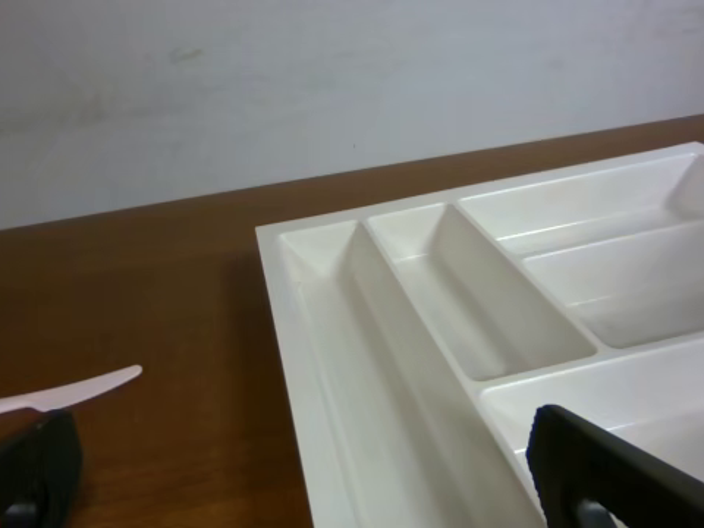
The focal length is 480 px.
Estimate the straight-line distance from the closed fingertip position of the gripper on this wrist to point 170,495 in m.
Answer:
0.216

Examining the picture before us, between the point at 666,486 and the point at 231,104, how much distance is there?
57.0cm

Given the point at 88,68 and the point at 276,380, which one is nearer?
the point at 276,380

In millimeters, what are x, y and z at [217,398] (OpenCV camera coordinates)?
(-93, 93, 321)

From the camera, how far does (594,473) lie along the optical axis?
78 mm

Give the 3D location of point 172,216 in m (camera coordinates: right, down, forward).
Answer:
(-0.220, -0.058, 0.563)

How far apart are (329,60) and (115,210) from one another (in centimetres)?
32.9

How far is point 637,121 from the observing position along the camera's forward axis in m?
0.680

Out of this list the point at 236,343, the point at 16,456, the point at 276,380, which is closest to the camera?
the point at 16,456

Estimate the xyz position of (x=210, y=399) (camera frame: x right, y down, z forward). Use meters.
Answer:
(-0.098, 0.093, 0.320)

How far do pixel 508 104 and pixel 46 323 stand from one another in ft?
1.921

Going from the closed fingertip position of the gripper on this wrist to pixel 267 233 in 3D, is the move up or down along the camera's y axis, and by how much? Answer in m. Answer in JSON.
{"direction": "up", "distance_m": 0.060}

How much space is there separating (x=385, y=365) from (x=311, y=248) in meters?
0.128

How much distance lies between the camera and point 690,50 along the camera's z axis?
0.642m

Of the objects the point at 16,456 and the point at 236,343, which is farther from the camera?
the point at 236,343

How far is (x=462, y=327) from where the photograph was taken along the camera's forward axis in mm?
366

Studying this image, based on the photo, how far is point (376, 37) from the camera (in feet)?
1.817

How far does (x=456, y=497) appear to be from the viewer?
255 mm

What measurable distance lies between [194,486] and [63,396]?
0.443 ft

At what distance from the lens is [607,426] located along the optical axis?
0.286m

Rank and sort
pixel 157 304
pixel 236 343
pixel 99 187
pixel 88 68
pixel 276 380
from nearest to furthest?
pixel 276 380
pixel 236 343
pixel 157 304
pixel 88 68
pixel 99 187

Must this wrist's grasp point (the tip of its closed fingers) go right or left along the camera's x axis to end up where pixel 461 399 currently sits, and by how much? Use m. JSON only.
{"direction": "right", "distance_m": 0.066}

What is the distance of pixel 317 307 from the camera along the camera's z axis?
40.0 centimetres

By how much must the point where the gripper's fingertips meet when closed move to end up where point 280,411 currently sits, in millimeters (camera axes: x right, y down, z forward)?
(-37, 63, 214)

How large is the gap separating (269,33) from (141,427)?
1.423 ft

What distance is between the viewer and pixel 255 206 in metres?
0.568

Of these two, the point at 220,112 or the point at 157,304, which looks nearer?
the point at 157,304
